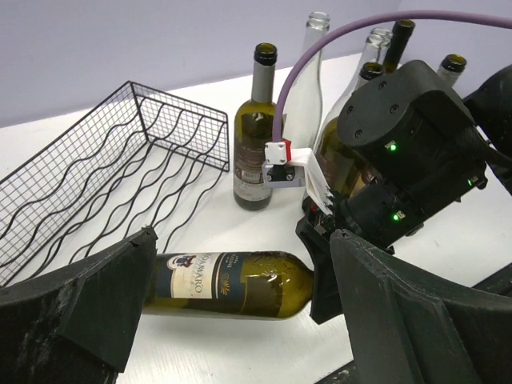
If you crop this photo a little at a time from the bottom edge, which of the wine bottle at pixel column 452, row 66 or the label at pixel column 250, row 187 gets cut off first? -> the label
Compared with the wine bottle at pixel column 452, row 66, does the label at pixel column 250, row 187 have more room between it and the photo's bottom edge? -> no
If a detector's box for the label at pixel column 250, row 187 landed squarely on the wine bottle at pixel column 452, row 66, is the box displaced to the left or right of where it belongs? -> right
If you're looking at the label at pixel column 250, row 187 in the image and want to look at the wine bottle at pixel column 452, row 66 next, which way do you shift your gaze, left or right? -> right
